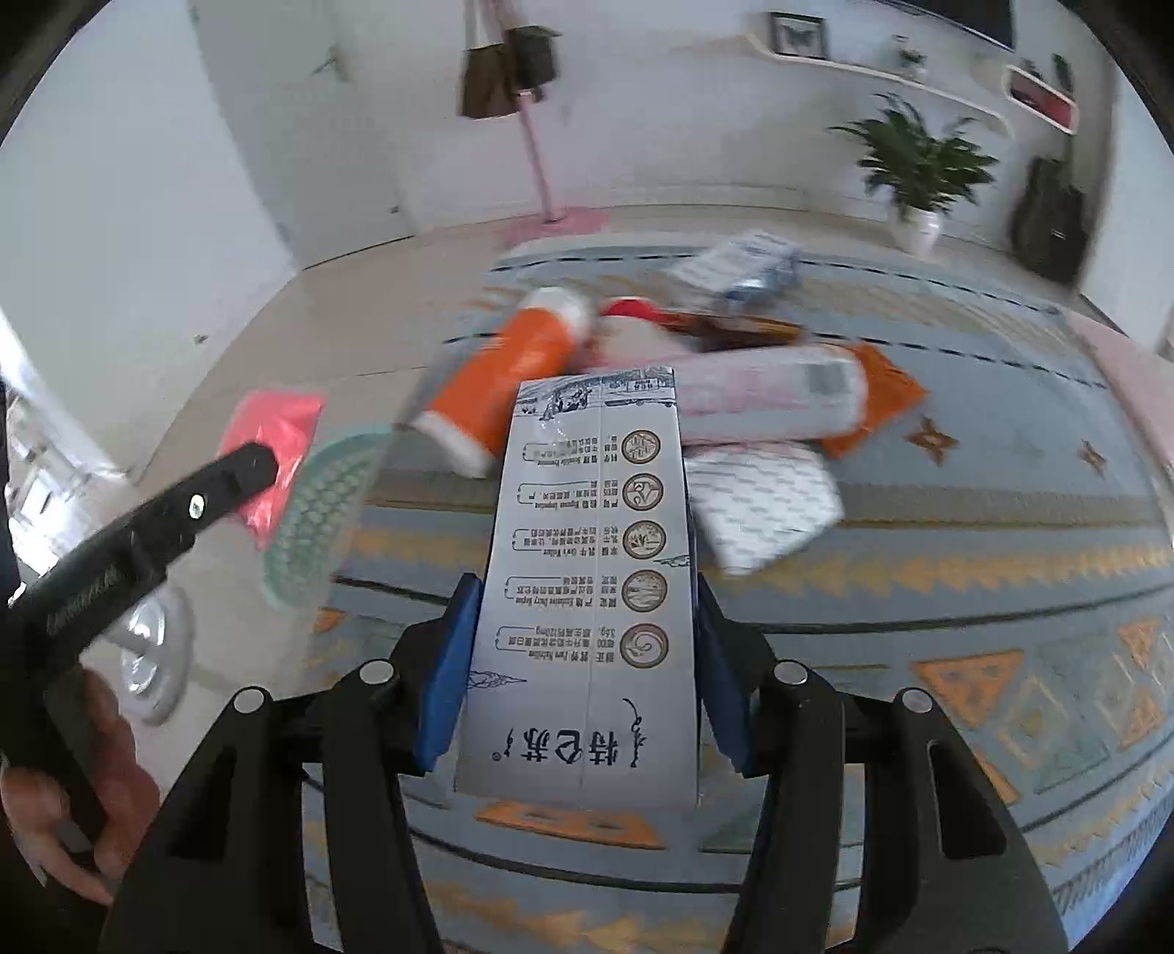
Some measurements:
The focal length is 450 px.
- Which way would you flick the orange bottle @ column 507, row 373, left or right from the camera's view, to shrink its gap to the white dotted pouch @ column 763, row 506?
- right
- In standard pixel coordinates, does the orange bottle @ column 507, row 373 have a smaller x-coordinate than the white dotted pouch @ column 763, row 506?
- yes
